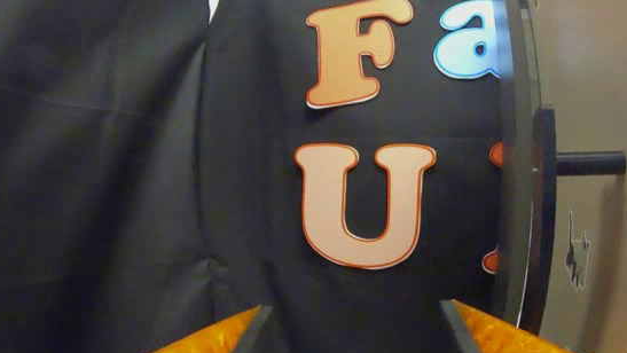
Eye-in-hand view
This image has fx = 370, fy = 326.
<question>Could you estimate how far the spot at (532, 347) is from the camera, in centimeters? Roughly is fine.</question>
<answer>Its depth is about 9 cm.</answer>
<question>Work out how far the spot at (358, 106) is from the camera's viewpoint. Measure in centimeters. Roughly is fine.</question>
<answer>Maybe 83 cm.</answer>
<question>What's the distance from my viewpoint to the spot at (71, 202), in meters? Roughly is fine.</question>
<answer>Its depth is about 0.58 m.</answer>
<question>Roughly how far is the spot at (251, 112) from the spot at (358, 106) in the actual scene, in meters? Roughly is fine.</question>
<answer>I get 0.28 m.</answer>
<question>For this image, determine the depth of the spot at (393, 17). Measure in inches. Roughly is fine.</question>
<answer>It's 31 in away.</answer>
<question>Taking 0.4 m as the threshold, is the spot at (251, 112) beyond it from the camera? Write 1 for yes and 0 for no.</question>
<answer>1</answer>
